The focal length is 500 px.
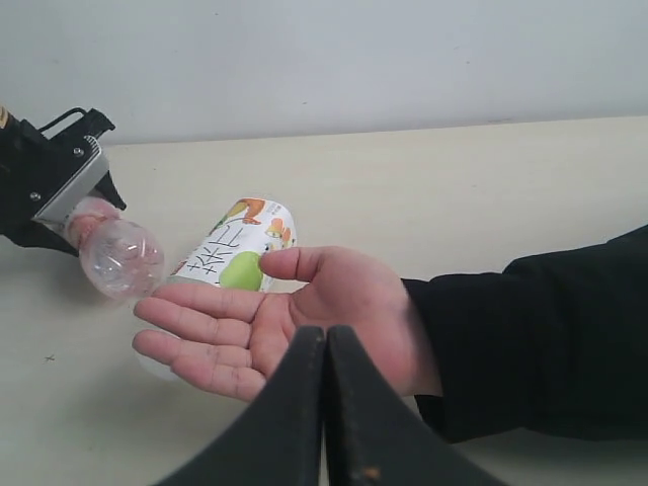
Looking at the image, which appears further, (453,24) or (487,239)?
(453,24)

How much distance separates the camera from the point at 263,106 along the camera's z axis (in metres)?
0.662

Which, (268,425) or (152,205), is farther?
(152,205)

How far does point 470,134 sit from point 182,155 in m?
0.377

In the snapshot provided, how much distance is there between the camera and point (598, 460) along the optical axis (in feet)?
0.990

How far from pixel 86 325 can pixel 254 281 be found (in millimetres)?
165

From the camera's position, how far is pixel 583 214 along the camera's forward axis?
48.2cm

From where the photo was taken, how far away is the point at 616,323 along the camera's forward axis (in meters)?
0.235

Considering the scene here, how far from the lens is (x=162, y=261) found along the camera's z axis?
0.428 meters

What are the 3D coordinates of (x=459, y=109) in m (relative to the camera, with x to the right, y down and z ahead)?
(0.176, -0.146, 0.644)

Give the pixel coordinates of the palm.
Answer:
[295,324]

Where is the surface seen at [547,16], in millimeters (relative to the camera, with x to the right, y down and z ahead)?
(249, -228, 557)

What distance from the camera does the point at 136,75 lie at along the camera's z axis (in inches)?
25.51

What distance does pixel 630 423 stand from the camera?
242 millimetres

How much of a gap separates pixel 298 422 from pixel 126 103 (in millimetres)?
683

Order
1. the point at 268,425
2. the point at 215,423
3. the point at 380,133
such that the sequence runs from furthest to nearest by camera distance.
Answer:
1. the point at 380,133
2. the point at 215,423
3. the point at 268,425

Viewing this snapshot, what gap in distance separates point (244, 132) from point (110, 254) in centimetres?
33.9

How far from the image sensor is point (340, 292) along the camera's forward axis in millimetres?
265
